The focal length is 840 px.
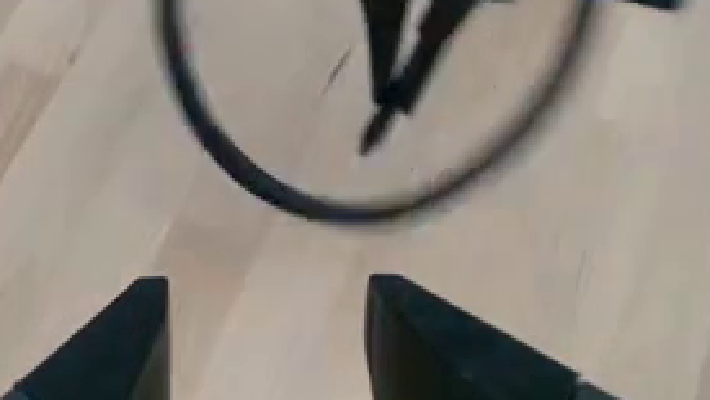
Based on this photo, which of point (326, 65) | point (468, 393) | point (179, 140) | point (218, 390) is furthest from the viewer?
point (326, 65)

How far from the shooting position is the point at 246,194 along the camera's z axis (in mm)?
456

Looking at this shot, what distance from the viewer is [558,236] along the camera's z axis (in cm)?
48.8

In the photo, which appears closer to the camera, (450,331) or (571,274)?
(450,331)

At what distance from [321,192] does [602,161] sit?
16.5cm

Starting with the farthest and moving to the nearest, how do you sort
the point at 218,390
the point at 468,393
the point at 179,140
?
the point at 179,140 → the point at 218,390 → the point at 468,393

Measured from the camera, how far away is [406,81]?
1.215ft

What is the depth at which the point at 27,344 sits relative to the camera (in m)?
0.403

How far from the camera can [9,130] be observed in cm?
43.8

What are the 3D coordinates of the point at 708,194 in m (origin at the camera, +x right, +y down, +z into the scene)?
(0.196, -0.004, 0.517)

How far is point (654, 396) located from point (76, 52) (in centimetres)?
36.3

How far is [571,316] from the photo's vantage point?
1.552ft

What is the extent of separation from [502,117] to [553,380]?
0.434m

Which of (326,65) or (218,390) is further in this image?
(326,65)

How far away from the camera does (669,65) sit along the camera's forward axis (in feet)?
1.779

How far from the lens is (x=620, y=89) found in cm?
53.0

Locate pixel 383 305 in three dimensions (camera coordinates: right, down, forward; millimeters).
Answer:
(3, 13, 109)

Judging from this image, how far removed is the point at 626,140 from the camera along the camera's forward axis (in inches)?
20.38

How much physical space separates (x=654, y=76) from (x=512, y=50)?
0.283 ft

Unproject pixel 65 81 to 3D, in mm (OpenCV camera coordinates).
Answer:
(-164, -68, 455)

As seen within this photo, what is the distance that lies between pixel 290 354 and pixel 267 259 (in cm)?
5.1

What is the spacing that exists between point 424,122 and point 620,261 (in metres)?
0.130

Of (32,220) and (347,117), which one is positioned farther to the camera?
(347,117)
